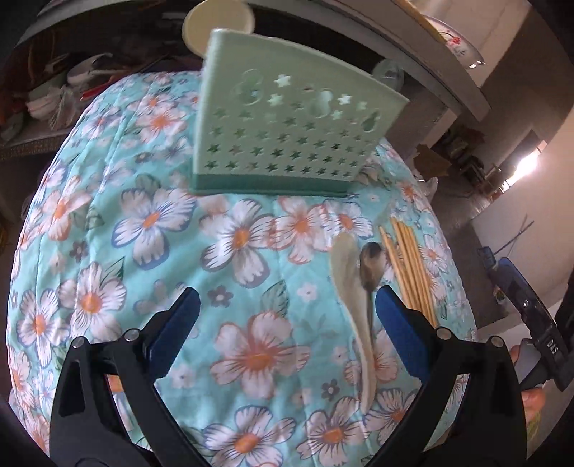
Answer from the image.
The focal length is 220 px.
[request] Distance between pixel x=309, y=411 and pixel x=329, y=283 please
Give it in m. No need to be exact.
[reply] approximately 0.11 m
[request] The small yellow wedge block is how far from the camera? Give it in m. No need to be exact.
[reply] not in view
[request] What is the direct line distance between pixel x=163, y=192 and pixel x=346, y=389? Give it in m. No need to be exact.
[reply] approximately 0.23 m
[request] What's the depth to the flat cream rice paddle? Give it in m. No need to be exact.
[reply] approximately 0.19 m
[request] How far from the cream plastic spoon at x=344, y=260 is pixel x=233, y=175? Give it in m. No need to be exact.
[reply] approximately 0.13 m
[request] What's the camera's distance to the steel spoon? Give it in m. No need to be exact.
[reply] approximately 0.21 m
